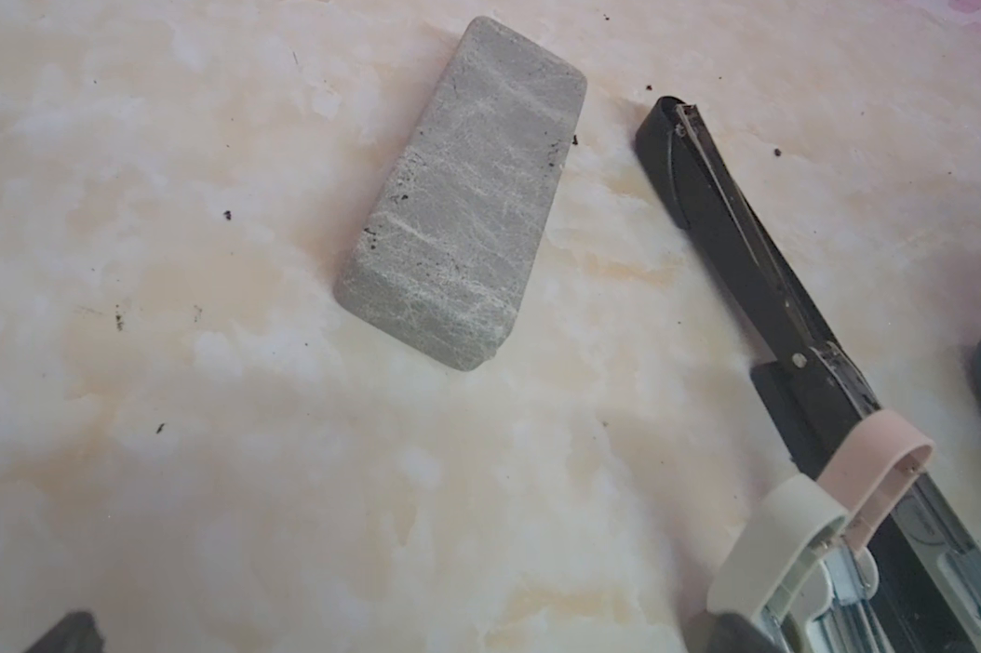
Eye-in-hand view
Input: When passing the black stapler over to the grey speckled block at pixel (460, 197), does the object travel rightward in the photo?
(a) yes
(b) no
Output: b
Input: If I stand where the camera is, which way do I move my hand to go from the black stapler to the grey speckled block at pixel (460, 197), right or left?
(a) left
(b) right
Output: a
